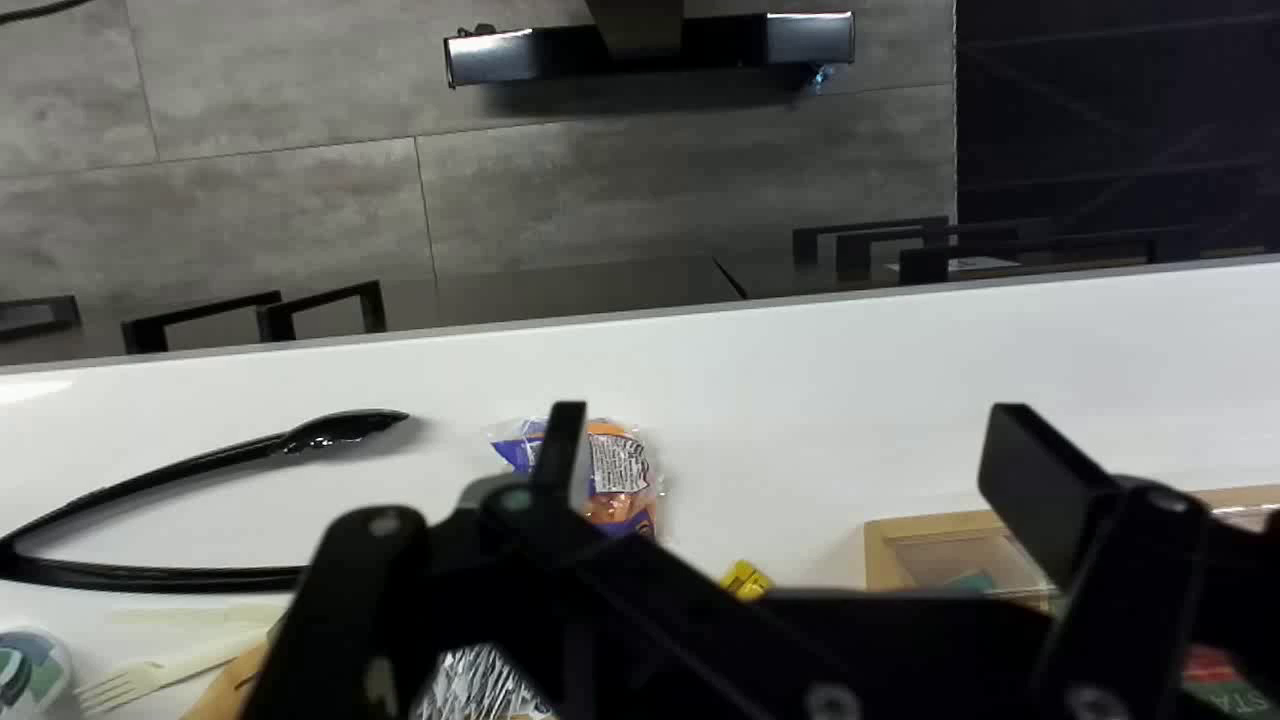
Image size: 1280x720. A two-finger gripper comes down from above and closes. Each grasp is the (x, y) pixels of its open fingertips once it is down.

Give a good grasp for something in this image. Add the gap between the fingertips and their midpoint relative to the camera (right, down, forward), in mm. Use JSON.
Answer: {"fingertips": [[252, 420], [271, 468]], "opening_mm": 33, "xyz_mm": [-244, 52, 467]}

